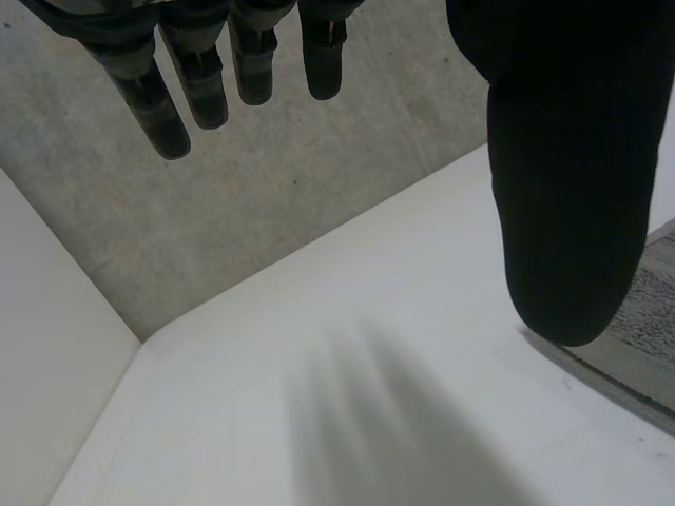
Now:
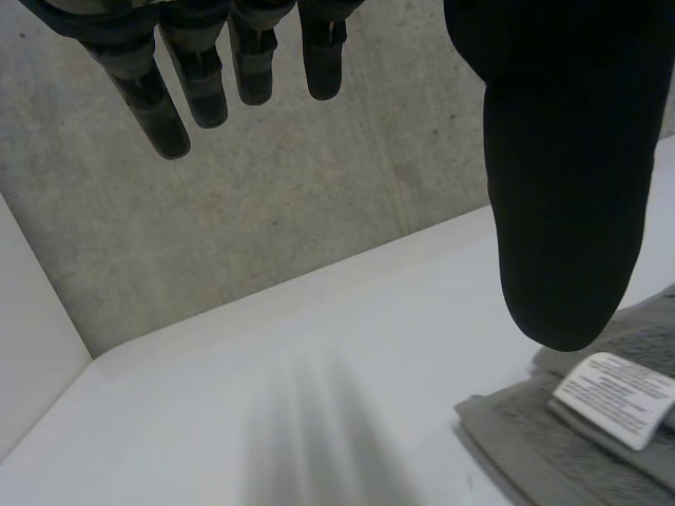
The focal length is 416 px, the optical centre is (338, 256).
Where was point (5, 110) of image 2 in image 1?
[7, 107]
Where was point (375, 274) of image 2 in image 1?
[407, 216]
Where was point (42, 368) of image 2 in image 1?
[98, 356]
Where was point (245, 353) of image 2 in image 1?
[292, 311]
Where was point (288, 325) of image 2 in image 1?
[329, 278]
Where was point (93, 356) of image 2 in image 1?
[141, 341]
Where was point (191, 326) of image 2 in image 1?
[230, 296]
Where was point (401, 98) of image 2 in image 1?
[405, 29]
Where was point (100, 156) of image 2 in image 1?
[110, 140]
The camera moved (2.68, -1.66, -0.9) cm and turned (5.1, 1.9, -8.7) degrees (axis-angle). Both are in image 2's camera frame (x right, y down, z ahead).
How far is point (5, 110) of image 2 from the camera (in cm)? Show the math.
Match in image 1: (7, 107)
Lens distortion: small
With the camera's turn undone = (7, 107) rotated by (-5.1, -1.9, 8.7) degrees = (19, 96)
Disparity in x = 19 - 5 = 14 px
Pixels from centre = 19 - 338 = -319 px
Depth = (focal length * move right - pixels from centre * move ahead) / disparity = (416 * 2.68 - (-319) * (-0.9)) / 14 = (1114.88 - 287.1) / 14 = 827.78 / 14 = 59.1 cm
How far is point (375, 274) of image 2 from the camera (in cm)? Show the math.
Match in image 1: (407, 216)
Lens distortion: small
With the camera's turn undone = (407, 216) rotated by (-5.1, -1.9, 8.7) degrees = (395, 263)
Disparity in x = 395 - 375 = 20 px
Pixels from centre = 395 - 338 = 57 px
Depth = (focal length * move right - pixels from centre * move ahead) / disparity = (416 * 2.68 - 57 * (-0.9)) / 20 = (1114.88 - (-51.3)) / 20 = 1166.18 / 20 = 58.3 cm
